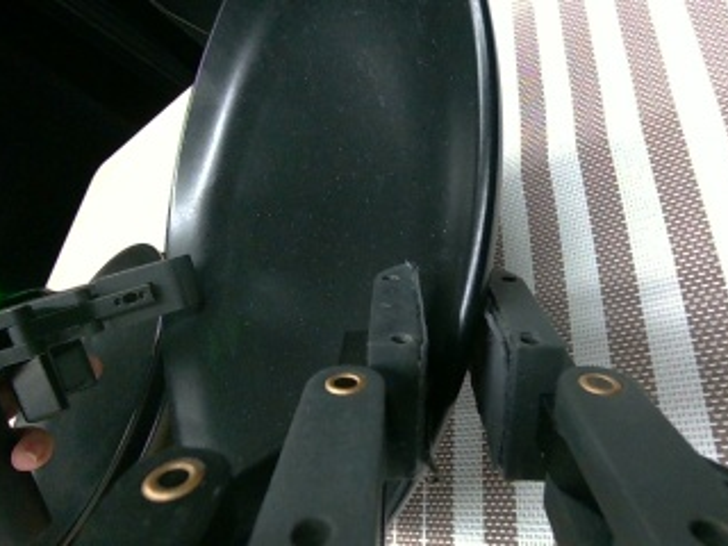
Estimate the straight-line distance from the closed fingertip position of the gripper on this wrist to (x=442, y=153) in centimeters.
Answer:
3.4

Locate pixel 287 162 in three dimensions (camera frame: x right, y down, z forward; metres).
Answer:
(-0.031, -0.046, 0.208)

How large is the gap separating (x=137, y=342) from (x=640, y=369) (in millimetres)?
327

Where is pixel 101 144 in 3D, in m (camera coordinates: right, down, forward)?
(-0.793, -0.390, 1.558)

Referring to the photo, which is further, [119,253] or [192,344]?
[119,253]

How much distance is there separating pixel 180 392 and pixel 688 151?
221 mm

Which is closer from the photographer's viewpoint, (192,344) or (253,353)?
(253,353)

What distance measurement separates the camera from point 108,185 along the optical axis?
68.5 centimetres

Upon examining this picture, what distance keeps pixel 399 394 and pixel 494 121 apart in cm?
4.8

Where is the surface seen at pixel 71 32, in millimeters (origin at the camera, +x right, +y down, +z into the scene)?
(-825, -681, 1460)

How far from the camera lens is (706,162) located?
144 millimetres

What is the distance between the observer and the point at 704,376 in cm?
12.4

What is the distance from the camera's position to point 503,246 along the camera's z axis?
18.8 centimetres

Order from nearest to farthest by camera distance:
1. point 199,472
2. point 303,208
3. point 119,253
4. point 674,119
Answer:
point 199,472
point 674,119
point 303,208
point 119,253

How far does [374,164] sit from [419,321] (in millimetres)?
93

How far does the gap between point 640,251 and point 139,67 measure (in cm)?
167.5

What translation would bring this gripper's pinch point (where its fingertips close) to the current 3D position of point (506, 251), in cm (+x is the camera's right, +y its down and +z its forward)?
(3.7, -1.5, 7.5)

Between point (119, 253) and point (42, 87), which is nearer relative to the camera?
point (119, 253)

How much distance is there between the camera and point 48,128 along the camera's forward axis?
4.805ft

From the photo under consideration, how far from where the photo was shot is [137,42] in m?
1.486

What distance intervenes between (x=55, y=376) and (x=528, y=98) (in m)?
0.238

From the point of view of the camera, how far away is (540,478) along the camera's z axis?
2.96 inches

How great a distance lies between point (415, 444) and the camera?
0.076m

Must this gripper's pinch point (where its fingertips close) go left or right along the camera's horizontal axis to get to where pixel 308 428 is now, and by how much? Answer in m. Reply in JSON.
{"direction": "left", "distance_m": 0.024}

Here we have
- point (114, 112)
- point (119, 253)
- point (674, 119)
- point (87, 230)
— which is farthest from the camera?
point (114, 112)

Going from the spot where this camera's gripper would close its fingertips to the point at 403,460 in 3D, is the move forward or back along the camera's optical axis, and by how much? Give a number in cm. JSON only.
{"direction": "back", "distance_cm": 3.4}

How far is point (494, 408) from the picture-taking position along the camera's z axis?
78 mm
